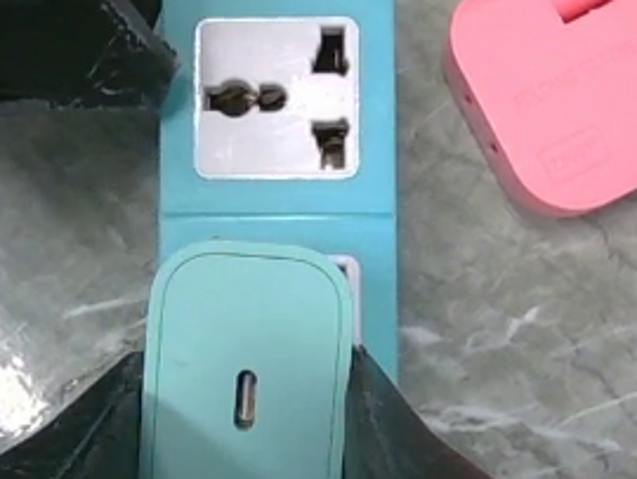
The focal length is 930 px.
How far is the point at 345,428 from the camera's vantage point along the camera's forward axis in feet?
0.412

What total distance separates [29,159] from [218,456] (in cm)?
12.2

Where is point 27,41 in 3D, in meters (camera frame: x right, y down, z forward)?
(-0.050, -0.034, 0.159)

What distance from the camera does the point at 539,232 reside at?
220 millimetres

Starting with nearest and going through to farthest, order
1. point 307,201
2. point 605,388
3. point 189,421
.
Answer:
point 189,421 → point 307,201 → point 605,388

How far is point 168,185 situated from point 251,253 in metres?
0.069

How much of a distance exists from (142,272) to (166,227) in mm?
33

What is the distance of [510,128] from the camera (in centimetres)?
20.5

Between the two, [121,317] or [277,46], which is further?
[121,317]

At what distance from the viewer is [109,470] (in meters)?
0.111

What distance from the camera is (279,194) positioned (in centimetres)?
19.0

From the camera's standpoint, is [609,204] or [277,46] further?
[609,204]

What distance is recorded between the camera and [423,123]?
0.729 ft

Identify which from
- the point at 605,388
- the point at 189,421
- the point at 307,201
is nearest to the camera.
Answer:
the point at 189,421

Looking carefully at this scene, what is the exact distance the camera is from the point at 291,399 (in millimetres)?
124

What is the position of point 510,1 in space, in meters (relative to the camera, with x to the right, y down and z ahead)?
(0.043, -0.053, 0.209)

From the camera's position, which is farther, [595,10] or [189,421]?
[595,10]

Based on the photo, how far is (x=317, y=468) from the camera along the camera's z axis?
0.124 m

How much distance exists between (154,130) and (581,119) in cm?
9.8

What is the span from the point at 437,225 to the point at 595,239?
37mm

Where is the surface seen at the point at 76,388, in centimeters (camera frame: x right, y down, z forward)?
(-5.7, 3.5, 21.6)

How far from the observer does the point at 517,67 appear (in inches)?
8.15
